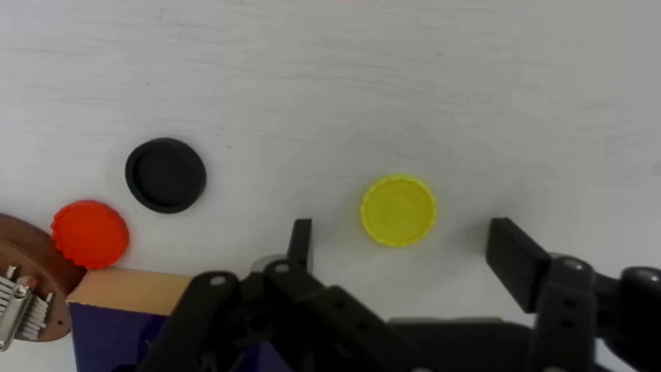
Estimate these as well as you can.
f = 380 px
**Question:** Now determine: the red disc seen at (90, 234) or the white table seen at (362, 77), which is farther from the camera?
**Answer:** the red disc

